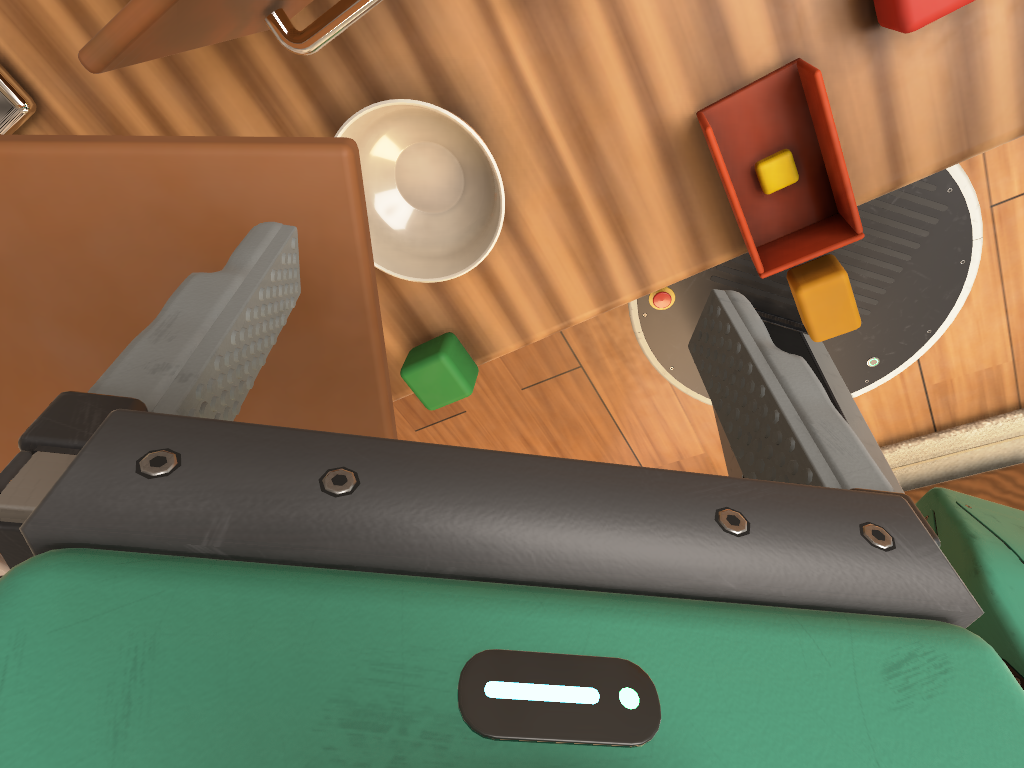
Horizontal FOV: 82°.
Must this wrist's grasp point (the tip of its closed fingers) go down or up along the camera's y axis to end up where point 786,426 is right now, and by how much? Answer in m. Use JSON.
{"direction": "down", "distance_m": 0.034}

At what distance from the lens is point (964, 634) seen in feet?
0.227

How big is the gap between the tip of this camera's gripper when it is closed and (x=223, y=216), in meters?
0.122

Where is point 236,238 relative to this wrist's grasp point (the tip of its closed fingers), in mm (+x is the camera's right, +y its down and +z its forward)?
(-102, -29, 59)

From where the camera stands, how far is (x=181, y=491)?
67 millimetres

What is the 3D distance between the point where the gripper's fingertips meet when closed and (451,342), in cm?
45.0

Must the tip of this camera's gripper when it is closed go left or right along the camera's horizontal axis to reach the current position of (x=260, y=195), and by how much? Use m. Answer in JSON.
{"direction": "left", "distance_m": 0.089}

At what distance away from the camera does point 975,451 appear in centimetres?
148.5

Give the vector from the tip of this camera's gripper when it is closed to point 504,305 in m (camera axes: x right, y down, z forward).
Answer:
(-0.006, -0.054, 0.437)

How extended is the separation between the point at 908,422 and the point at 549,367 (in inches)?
36.16

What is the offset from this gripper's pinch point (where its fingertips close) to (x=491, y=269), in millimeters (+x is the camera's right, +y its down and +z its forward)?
(-19, -86, 415)

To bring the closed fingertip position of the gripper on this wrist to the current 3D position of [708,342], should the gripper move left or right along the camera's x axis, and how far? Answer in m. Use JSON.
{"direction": "right", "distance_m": 0.055}

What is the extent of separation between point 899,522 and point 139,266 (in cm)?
25.3

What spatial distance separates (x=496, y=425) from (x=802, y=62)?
4.354 ft

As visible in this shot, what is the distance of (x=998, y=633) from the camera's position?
0.340 m

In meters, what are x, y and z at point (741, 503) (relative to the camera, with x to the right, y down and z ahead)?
(0.031, 0.016, 0.080)

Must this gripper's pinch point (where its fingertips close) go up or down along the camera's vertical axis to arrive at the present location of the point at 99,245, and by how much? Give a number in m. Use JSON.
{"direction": "up", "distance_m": 0.026}

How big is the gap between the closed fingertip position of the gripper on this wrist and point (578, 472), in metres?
0.092

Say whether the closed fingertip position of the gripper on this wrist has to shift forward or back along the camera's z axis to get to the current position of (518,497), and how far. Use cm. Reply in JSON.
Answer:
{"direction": "back", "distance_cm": 8.8}

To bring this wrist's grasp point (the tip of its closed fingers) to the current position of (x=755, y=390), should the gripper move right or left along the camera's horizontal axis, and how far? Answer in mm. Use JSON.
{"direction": "right", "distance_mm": 56}
